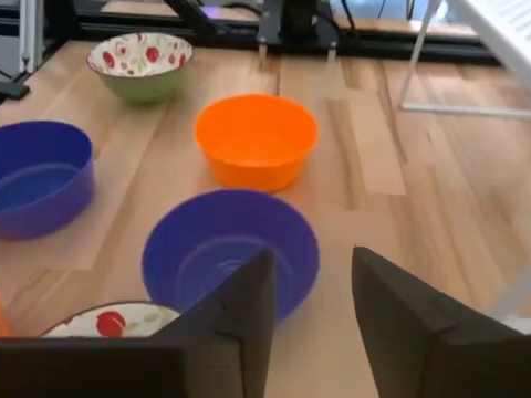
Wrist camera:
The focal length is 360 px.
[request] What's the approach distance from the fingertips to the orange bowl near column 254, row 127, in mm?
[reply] 312
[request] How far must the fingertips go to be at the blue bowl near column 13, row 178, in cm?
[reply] 35.5
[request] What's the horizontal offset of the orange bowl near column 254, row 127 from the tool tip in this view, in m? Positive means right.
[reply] -0.044
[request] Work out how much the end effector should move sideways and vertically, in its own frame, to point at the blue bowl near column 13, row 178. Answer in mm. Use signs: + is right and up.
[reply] [-268, -42]
